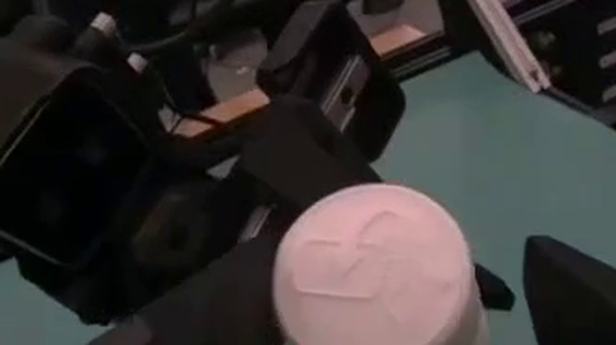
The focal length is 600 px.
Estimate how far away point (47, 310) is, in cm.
48.9
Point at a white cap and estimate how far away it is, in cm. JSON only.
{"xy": [372, 286], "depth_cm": 9.5}
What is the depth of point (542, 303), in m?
0.097
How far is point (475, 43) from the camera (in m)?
0.636
